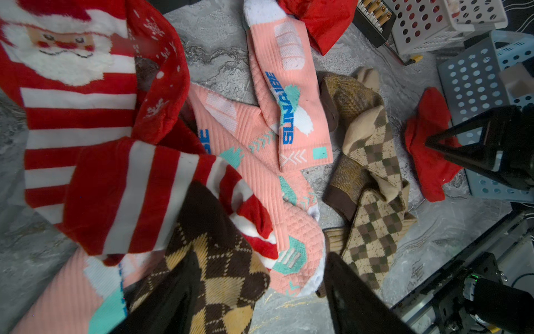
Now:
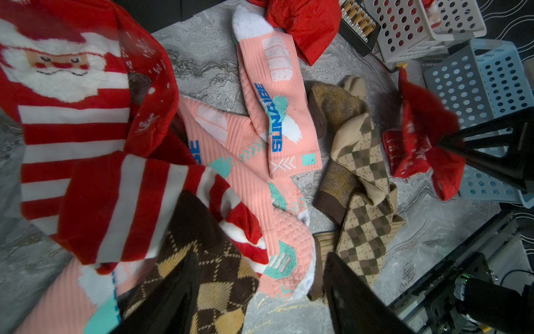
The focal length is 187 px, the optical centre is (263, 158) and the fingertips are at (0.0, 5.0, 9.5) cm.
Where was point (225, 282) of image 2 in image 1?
[236, 278]
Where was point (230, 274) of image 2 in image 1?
[242, 269]
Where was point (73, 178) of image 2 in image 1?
[78, 165]
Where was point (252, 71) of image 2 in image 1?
[263, 59]
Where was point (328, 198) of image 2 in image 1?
[338, 193]
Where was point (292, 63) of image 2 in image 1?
[304, 52]
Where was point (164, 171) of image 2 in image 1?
[174, 159]
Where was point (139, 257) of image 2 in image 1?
[147, 249]
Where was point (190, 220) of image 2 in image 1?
[200, 212]
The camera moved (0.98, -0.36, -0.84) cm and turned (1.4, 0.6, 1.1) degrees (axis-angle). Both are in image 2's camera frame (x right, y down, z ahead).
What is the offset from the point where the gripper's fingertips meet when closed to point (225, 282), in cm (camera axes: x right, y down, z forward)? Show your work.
Same point in image 1: (236, 278)
Lens distortion: small
With the camera's turn undone = (236, 278) rotated by (-1.4, -0.6, -1.1) degrees = (236, 285)
Parallax in x = 236 - 225 = 11 px
Pixels from centre = 236 - 263 = -27 px
Depth = (focal length · move right - pixels from centre · move ahead) / parallax = (187 · 0.98 - (-27) · (-0.84)) / 11 = (183.26 - 22.68) / 11 = 160.58 / 11 = 14.6 cm
Right of the camera ≈ -2.9 cm
Down from the camera ≈ 9.2 cm
From the fingertips = (right, down, depth) - fingertips = (-2.9, 9.2, 14.6) - (0.0, 5.0, 9.5) = (-2.9, 4.2, 5.1) cm
Between the fingers? no
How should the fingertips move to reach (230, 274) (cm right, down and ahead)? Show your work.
Same point in image 1: (242, 269)
Lens distortion: small
With the camera's turn undone = (242, 269) rotated by (-1.4, -0.6, -1.1) degrees = (242, 276)
Parallax in x = 242 - 230 = 12 px
Pixels from centre = 242 - 263 = -21 px
Depth = (focal length · move right - pixels from centre · move ahead) / parallax = (187 · 0.98 - (-21) · (-0.84)) / 12 = (183.26 - 17.64) / 12 = 165.62 / 12 = 13.8 cm
Right of the camera ≈ -2.4 cm
Down from the camera ≈ 8.0 cm
From the fingertips = (right, down, depth) - fingertips = (-2.4, 8.0, 13.8) - (0.0, 5.0, 9.5) = (-2.4, 3.0, 4.3) cm
Between the fingers? no
